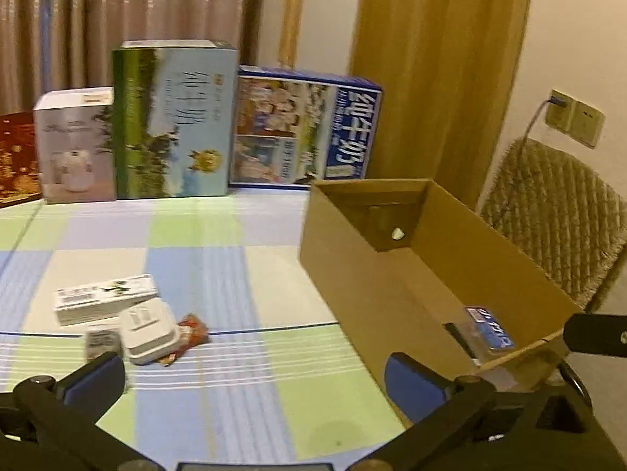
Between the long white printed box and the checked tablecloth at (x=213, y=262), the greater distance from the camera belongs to the checked tablecloth.
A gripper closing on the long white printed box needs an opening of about 44 mm.
